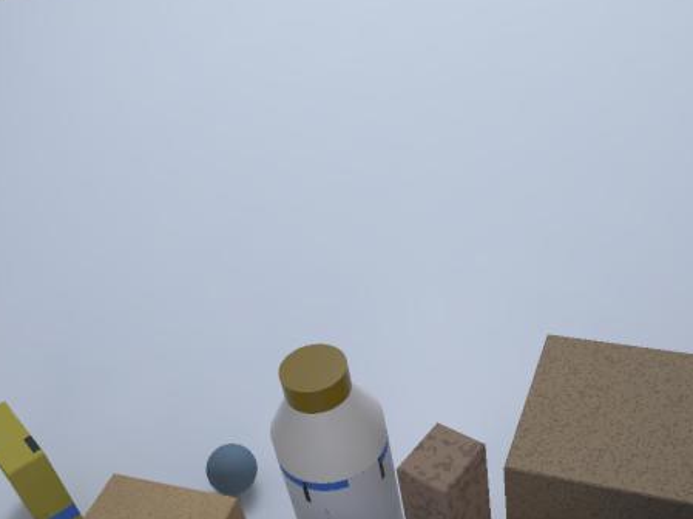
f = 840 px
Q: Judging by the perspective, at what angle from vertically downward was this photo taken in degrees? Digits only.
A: 55
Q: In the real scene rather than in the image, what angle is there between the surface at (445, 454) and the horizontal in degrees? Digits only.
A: 0
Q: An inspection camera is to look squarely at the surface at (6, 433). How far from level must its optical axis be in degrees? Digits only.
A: 90
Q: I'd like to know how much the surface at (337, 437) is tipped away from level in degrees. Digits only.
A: 59
